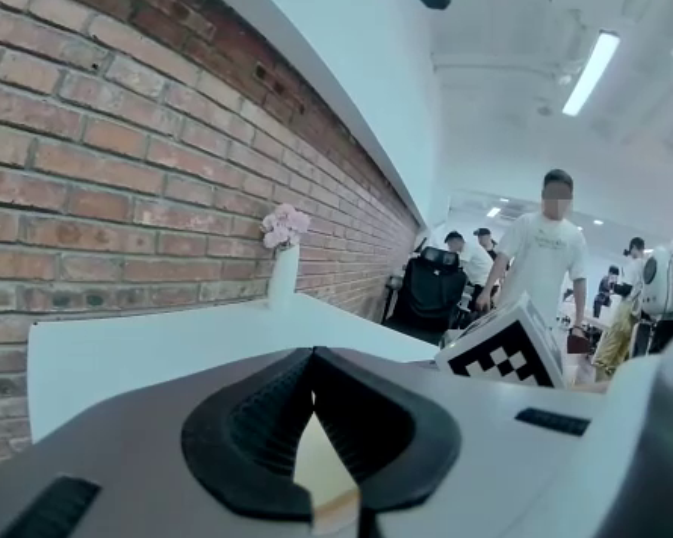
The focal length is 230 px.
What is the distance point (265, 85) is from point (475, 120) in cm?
376.7

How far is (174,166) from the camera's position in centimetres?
34.7

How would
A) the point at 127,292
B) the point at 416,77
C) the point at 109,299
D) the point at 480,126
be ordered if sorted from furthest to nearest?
1. the point at 480,126
2. the point at 416,77
3. the point at 127,292
4. the point at 109,299

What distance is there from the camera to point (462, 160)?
310.4 cm

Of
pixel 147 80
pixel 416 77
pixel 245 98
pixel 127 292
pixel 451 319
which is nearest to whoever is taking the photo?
pixel 147 80

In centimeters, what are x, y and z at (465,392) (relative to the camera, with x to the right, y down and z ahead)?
(4.5, 4.4, 7.2)

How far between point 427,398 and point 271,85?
2.246 feet

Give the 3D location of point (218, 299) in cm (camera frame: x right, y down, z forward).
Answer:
(-30.2, 8.6, 54.4)

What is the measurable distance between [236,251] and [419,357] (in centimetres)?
55.7

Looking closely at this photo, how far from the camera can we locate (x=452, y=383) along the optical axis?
3.07 inches

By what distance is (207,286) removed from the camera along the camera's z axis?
50.4 cm

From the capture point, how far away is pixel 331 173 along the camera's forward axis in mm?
846

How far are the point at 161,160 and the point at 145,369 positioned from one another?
361 mm

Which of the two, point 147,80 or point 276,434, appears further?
point 147,80

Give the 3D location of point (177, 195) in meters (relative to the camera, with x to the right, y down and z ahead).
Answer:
(-0.314, -0.141, 0.373)

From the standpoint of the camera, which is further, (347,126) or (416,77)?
(416,77)

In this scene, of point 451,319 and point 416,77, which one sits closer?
point 416,77

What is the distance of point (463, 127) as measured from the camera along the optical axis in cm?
301.8

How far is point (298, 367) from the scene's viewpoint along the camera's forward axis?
99 mm

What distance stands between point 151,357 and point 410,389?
1.289 ft

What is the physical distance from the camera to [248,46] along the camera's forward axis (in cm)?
36.2

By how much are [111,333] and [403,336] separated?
2.416ft

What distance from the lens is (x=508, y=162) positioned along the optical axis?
9.234 feet
